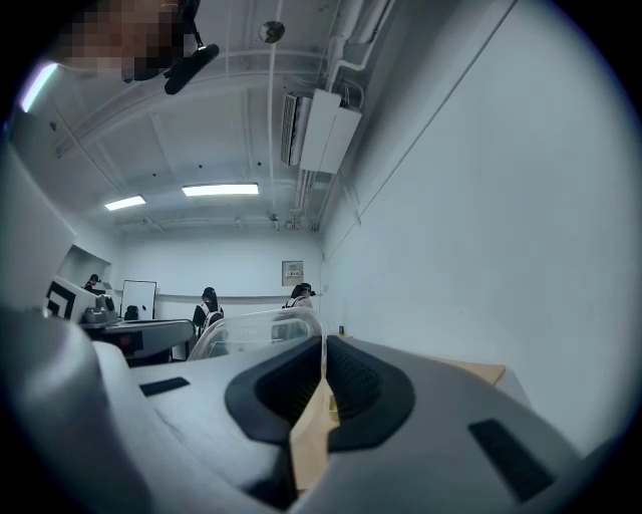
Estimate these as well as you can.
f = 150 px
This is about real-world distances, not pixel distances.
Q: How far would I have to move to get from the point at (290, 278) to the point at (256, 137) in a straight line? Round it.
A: 278 cm
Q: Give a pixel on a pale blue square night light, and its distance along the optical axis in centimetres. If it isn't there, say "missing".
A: missing
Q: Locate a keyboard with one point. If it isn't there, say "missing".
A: missing
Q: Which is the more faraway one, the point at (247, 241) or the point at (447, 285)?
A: the point at (247, 241)
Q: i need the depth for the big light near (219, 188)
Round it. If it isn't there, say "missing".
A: 192 cm
